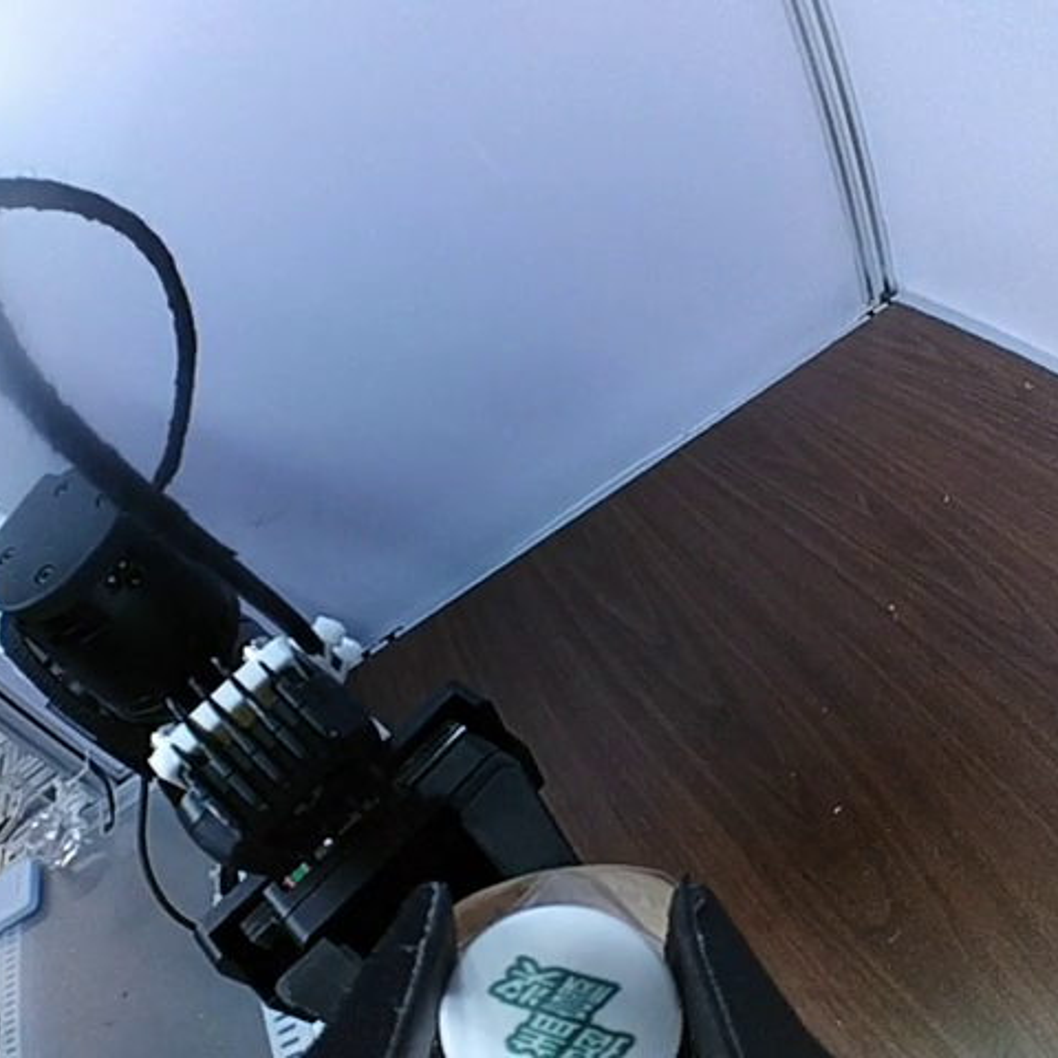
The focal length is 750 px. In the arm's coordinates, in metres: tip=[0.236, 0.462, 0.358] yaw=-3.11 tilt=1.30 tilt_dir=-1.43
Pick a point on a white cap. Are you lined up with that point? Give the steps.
White cap: pixel (560, 979)
Where the gripper would land, going straight down: (561, 925)
Error right in the picture ≈ 0.006 m
Error up in the picture ≈ -0.011 m
Picture right, in the arm's axes = (cos(yaw), sin(yaw)) = (cos(-3.11), sin(-3.11)) = (-1.000, -0.032)
Picture up, in the arm's axes = (-sin(yaw), cos(yaw)) = (0.032, -1.000)
Move = error right · picture right + error up · picture up = 0.006 · (-1.000, -0.032) + (-0.011) · (0.032, -1.000) = (-0.006, 0.011) m
New position = tip + move = (0.236, 0.462) + (-0.006, 0.011) = (0.230, 0.473) m
Length of the move = √((-0.006)² + 0.011²) = 0.013 m
Lined up (within 0.02 m)? 0.013 < 0.02, so yes
